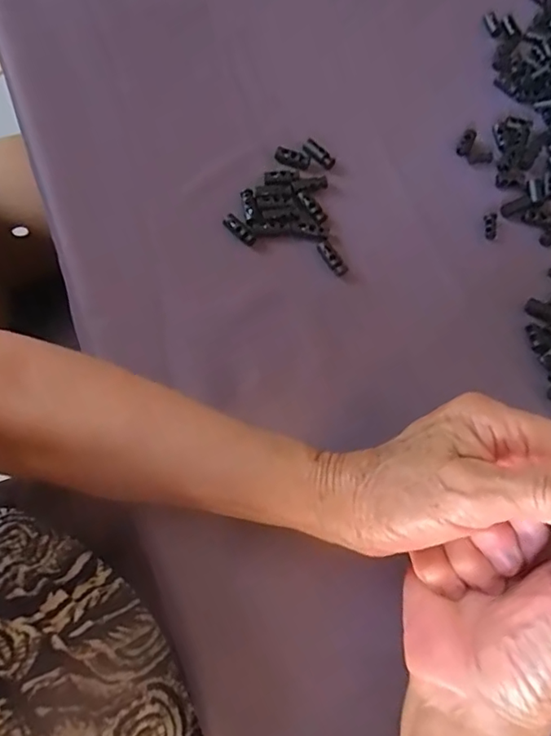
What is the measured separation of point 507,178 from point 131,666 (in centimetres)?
38.4

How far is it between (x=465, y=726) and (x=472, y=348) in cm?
19.7

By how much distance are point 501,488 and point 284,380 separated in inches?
5.95

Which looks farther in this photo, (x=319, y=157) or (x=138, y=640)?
(x=319, y=157)

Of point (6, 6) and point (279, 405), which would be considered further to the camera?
point (6, 6)

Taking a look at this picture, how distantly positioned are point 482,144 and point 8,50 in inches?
20.75

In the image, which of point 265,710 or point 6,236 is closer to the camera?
point 265,710

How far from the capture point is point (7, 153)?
0.66m

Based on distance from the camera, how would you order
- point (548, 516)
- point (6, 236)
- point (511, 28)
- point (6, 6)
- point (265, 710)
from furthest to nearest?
1. point (6, 236)
2. point (6, 6)
3. point (511, 28)
4. point (265, 710)
5. point (548, 516)

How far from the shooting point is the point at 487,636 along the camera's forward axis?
223mm

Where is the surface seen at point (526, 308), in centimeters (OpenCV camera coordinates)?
(15.8, -3.7, 34.4)

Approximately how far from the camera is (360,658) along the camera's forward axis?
0.889ft

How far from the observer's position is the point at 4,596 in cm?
28.6

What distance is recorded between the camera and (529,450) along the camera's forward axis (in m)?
0.23

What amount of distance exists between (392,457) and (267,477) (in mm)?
58

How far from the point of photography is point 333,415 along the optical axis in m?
0.34

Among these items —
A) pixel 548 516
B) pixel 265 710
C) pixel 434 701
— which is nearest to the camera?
pixel 548 516

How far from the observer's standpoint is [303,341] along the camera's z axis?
33.5 cm

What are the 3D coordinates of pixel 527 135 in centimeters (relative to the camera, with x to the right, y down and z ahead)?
(17.9, -16.5, 38.9)

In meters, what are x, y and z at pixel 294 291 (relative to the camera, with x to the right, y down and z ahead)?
(0.012, -0.048, 0.345)

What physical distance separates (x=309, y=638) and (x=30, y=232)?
0.71 m

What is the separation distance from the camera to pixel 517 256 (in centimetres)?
35.8

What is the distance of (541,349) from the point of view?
33.2cm
